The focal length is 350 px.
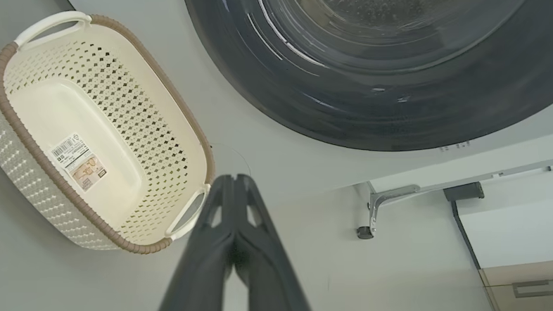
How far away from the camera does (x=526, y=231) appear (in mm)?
3578

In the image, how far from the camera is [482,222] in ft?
12.019

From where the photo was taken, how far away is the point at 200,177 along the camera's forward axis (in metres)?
0.518

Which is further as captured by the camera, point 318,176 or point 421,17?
point 318,176

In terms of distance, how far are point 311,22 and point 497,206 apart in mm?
3725

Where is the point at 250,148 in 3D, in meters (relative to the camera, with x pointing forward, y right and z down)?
(0.588, -0.044, -0.012)

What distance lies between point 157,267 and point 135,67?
323mm

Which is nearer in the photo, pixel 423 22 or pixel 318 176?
pixel 423 22

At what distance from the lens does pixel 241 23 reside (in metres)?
0.437

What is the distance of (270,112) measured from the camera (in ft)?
1.599

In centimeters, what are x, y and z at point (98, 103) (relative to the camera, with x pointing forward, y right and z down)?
(52.2, -28.7, -8.4)

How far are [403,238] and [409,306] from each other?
34.8cm

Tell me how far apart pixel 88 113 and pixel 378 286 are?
1.205 m

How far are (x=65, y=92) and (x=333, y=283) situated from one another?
0.886 metres

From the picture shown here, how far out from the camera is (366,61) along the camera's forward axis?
46.9 cm

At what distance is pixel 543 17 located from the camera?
36.7cm

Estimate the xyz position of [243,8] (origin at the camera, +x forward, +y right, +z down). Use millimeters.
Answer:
(431, -42, -189)

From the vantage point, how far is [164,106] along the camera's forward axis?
0.514 m

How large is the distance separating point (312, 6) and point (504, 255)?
423.3 centimetres

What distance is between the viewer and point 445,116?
437mm
